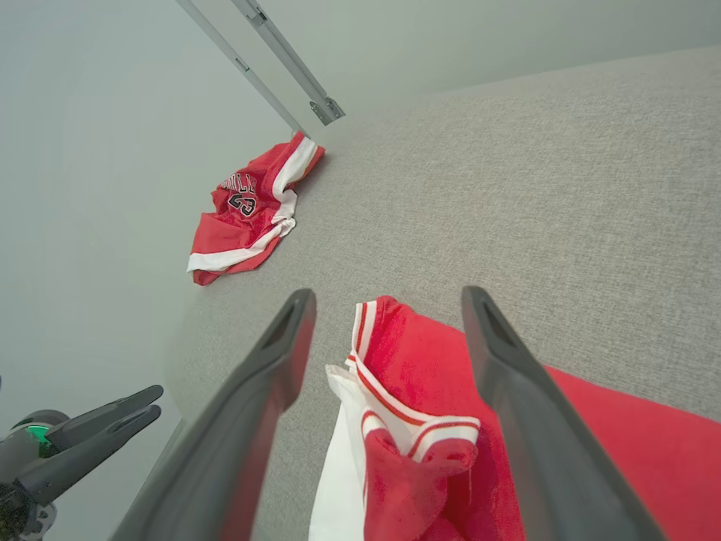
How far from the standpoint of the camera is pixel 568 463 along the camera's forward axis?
59mm

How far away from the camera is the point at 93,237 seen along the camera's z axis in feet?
2.54

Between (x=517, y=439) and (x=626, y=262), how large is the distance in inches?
7.49

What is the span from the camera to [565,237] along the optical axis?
24.0 cm

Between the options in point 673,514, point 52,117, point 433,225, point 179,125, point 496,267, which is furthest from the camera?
point 179,125

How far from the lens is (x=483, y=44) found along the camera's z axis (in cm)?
67.3

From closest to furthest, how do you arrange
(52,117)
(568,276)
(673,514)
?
(673,514), (568,276), (52,117)

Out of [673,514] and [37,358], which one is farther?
[37,358]

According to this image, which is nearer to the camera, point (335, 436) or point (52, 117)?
point (335, 436)

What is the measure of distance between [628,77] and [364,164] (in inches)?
10.80

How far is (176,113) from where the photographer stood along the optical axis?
2.790ft

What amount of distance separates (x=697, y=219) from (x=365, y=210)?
0.28 meters

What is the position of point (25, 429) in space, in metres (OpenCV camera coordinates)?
(-0.262, 0.125, 0.290)

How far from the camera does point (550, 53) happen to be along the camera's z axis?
24.25 inches

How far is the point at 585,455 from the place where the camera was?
0.195 ft

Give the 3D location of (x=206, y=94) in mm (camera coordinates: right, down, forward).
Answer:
(-365, -419, 888)

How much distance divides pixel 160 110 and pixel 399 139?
651mm

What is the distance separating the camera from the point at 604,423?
0.549ft

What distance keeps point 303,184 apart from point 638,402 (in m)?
0.46

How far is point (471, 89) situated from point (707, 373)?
38.7 centimetres

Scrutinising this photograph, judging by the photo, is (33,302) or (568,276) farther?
(33,302)

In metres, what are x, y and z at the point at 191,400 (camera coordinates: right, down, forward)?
(-0.201, 0.157, 0.450)

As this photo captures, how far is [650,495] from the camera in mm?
141
